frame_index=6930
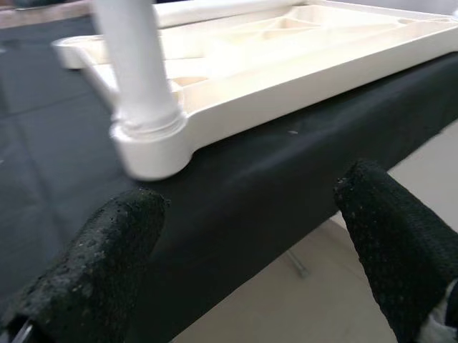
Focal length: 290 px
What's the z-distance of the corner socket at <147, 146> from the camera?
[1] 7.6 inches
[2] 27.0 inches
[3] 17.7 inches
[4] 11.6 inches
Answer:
1
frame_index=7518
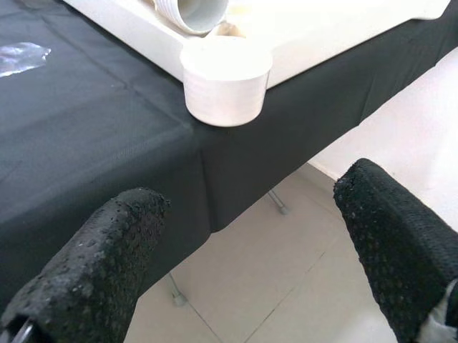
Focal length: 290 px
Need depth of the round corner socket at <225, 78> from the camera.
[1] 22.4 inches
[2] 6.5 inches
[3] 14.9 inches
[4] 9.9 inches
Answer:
2
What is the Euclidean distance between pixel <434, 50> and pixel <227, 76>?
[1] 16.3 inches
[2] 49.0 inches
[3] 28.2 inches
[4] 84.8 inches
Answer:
1
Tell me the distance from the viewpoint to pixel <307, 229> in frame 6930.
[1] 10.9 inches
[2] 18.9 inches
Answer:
1
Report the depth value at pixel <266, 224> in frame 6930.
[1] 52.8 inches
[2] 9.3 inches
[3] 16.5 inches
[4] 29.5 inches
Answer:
2
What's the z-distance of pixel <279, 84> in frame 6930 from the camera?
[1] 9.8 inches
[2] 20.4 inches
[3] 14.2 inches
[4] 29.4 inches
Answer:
1
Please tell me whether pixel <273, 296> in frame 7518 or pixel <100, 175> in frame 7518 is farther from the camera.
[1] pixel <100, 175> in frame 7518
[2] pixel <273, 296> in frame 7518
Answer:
2
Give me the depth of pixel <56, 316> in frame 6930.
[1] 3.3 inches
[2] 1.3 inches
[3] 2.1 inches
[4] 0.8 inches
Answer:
3
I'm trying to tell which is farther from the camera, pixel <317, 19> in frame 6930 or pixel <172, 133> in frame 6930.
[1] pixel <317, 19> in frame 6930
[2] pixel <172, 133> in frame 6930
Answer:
1
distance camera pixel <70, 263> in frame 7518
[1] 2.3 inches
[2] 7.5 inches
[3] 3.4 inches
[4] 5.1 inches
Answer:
1
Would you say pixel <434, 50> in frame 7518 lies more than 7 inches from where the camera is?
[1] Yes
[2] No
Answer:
1
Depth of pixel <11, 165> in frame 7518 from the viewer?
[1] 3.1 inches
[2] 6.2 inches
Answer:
2
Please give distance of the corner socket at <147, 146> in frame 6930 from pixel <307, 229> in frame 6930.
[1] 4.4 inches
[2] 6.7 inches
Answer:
2
